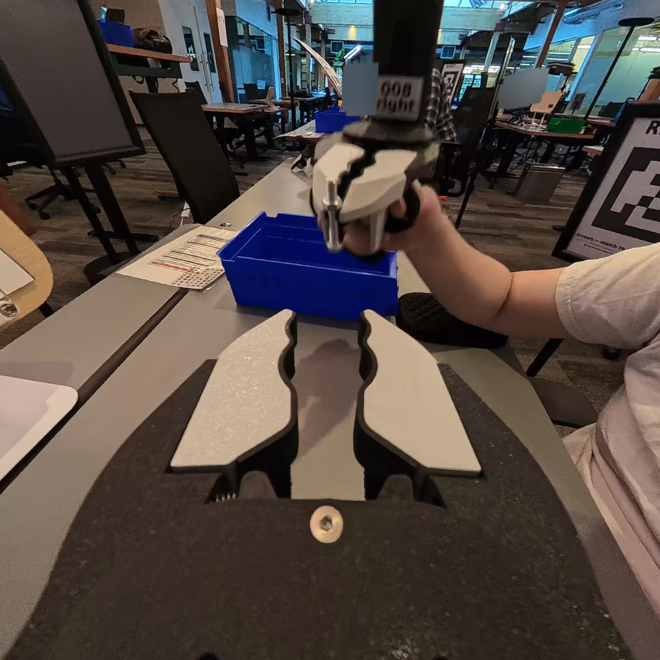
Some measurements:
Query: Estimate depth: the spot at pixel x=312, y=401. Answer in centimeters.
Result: 35.6 centimeters
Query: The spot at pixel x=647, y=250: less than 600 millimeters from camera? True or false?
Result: True
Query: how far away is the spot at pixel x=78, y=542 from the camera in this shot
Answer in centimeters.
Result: 4.9 centimeters
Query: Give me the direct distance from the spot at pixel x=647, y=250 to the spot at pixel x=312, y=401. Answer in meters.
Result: 0.406 meters
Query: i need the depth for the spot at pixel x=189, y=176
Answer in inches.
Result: 41.8 inches
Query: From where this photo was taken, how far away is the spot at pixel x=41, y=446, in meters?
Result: 0.298 meters
